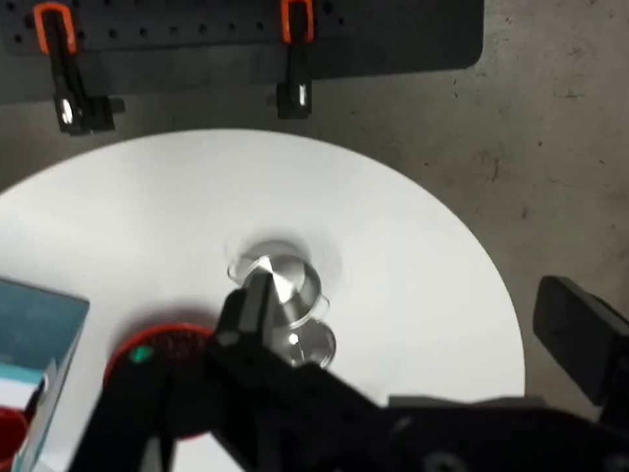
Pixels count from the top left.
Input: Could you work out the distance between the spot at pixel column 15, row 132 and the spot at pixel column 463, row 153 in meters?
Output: approximately 1.27 m
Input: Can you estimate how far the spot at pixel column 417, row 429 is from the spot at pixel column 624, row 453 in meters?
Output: approximately 0.03 m
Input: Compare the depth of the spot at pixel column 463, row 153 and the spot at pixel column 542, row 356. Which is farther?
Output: the spot at pixel column 542, row 356
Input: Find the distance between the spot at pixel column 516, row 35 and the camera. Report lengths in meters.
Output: approximately 1.43 m
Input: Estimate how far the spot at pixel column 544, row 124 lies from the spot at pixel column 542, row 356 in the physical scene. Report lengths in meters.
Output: approximately 0.84 m
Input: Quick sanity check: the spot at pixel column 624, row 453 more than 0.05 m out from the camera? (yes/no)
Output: yes
